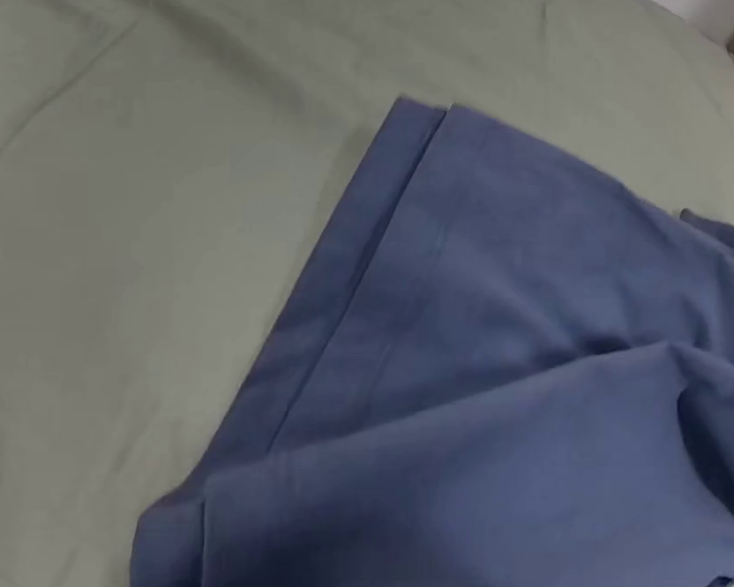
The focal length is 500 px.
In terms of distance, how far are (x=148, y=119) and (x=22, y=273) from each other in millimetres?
101

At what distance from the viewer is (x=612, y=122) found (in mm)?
322

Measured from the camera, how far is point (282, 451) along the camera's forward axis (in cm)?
12.9

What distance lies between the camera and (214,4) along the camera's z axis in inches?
12.39

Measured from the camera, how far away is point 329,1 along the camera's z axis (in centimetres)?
34.7

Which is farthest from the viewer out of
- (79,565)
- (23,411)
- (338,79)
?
(338,79)

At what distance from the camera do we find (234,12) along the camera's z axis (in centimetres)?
30.9

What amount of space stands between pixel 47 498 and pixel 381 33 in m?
0.331

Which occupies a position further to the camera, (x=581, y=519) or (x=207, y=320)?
(x=207, y=320)

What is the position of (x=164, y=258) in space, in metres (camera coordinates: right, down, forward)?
(-0.070, -0.014, 0.167)

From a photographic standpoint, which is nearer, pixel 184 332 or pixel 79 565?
pixel 79 565

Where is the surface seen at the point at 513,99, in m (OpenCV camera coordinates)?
(0.092, -0.123, 0.298)

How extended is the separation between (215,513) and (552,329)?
125mm

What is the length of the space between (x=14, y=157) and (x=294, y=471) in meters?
0.191

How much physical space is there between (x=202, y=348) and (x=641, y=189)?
26.2 cm

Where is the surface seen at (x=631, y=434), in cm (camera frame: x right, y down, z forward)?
(9.0, 4.2, 15.0)

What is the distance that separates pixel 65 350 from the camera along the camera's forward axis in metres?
0.137

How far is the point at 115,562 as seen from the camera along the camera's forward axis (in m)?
0.102

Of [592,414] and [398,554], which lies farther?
[592,414]

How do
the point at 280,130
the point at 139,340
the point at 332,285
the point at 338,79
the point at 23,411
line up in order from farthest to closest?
1. the point at 338,79
2. the point at 280,130
3. the point at 332,285
4. the point at 139,340
5. the point at 23,411

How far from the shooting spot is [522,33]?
394 millimetres

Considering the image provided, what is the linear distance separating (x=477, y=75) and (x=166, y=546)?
0.313 metres

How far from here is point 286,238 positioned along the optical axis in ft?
0.601
